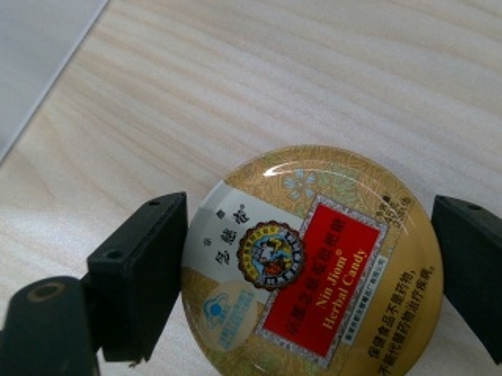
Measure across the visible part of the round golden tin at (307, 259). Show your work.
Actual size ≈ 5.8 cm
Opposite edges: (184, 259), (440, 261)
Apparent size = √((440 − 184)² + (261 − 259)²) = 256 px
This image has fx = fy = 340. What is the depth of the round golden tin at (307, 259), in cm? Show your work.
Depth = focal length × actual size ÷ apparent size = 340 × 5.8 ÷ 256 = 7.7 cm
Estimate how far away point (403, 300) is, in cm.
7.6
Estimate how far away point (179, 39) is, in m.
0.124
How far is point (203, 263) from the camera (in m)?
0.078
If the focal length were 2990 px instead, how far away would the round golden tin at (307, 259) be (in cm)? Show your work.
Depth = focal length × actual size ÷ apparent size = 2990 × 5.8 ÷ 256 = 67.7 cm
